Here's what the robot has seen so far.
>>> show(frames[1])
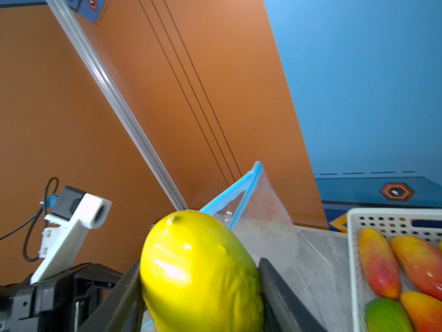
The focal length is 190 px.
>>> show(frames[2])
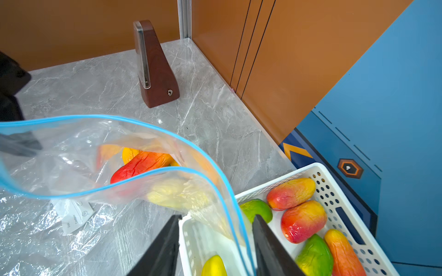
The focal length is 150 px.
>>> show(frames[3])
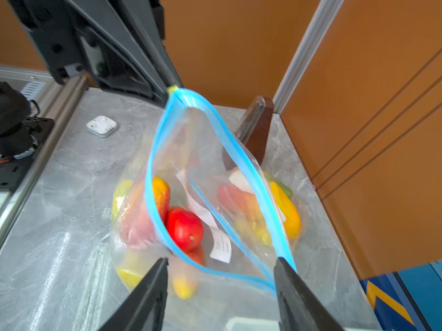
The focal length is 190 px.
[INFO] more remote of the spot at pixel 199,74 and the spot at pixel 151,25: The spot at pixel 199,74
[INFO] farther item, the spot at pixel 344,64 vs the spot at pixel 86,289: The spot at pixel 344,64
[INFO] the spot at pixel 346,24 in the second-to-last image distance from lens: 0.25m
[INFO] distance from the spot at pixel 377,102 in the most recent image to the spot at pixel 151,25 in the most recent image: 0.52m
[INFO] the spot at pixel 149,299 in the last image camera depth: 0.07m
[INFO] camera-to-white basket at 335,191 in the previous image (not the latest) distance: 0.34m
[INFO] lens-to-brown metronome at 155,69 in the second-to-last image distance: 0.41m
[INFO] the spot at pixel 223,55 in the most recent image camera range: 0.64m
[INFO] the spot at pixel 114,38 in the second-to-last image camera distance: 0.59m
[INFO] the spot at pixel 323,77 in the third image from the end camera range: 0.36m
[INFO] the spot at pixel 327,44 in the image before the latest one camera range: 0.29m
